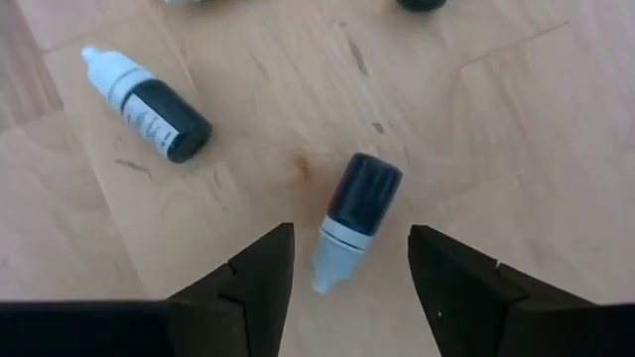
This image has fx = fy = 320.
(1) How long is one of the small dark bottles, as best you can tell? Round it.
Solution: 2in
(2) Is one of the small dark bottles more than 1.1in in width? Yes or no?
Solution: no
